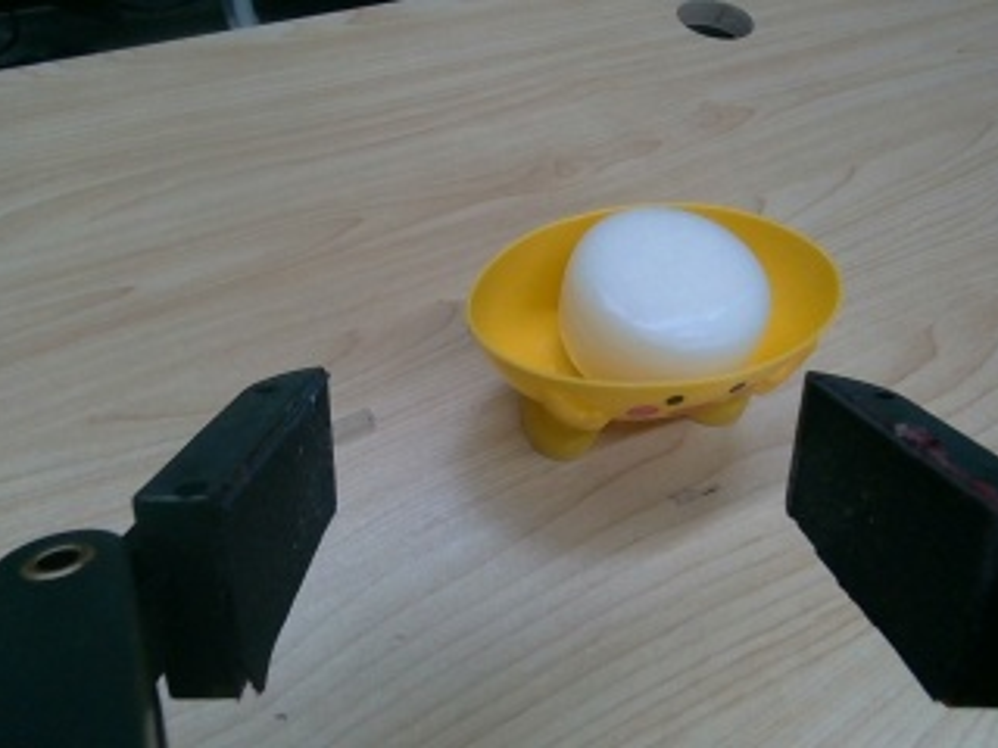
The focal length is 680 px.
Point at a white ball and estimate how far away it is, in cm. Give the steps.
Position in the image: (662, 291)
Edge pixels: (562, 292), (768, 292)
Span in pixels = 768 - 562 = 206 px
Real span: about 6.4 cm
Depth = focal length * real span / span in pixels = 680 * 6.4 / 206 = 21.1 cm
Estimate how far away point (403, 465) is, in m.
0.236
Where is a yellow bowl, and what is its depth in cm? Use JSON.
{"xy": [575, 403], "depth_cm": 20.4}
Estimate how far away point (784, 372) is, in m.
0.217
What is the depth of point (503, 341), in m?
0.224
